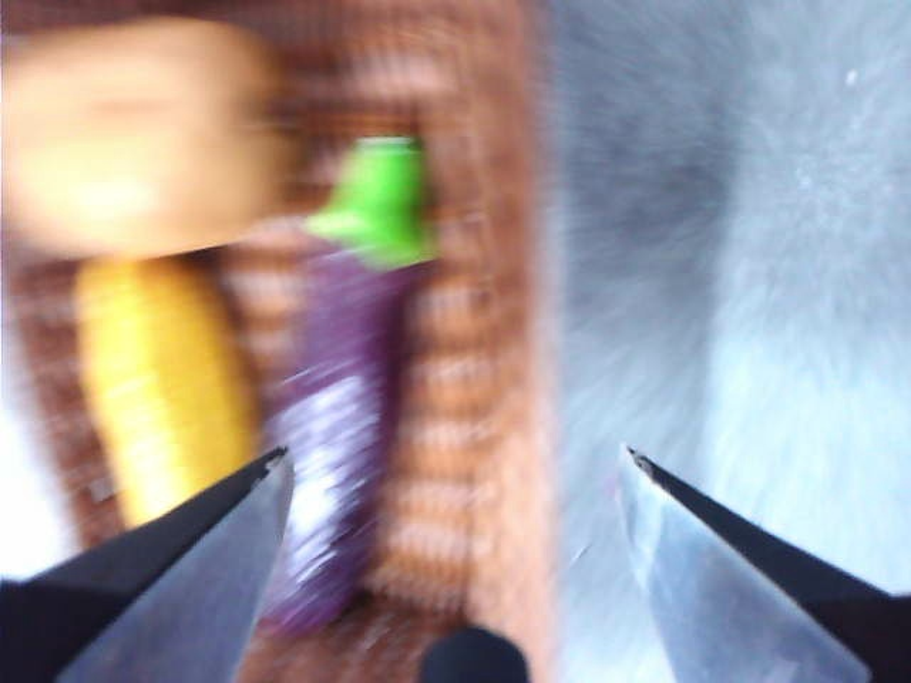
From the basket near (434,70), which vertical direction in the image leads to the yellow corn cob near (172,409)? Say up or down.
down
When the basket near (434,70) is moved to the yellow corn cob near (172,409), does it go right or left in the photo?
left
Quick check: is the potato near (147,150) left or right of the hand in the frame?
left
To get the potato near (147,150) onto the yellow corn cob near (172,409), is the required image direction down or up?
down
